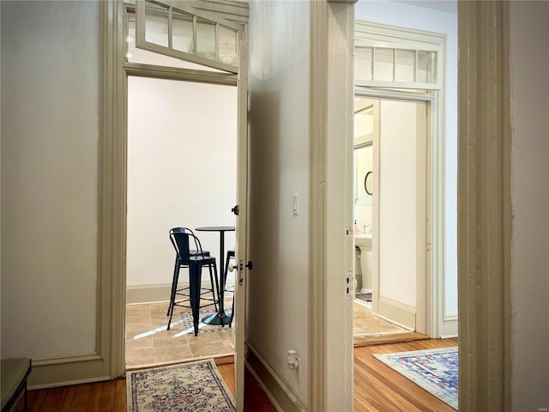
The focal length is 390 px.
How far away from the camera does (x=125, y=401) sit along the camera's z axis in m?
2.39

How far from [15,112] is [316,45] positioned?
2.07 meters

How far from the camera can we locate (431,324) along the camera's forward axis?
353 cm

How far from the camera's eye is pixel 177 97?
17.2 ft

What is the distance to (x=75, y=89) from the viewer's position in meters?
2.70

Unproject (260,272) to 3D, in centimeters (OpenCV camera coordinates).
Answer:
(-10, 48, 280)

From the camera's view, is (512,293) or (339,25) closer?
(512,293)

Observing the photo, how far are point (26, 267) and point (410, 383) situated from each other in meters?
2.69

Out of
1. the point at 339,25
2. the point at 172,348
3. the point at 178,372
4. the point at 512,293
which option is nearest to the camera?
the point at 512,293

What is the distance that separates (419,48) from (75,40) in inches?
111

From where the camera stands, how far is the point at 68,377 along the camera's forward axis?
2.64 metres

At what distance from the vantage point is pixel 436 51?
3580 millimetres

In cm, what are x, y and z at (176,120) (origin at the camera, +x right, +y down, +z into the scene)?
(-132, -115, 524)

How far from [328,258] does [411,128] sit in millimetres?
2557

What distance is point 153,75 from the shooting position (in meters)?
2.87

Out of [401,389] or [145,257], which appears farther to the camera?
[145,257]

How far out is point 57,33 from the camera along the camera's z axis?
2.67 meters

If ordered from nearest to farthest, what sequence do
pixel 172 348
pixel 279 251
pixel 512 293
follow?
pixel 512 293, pixel 279 251, pixel 172 348

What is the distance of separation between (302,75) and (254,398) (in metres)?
1.94

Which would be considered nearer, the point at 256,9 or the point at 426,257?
the point at 256,9

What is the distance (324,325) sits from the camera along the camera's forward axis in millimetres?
1793

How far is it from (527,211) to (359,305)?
4.26m

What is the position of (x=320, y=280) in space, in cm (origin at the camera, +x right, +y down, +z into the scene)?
(21, 35, 182)
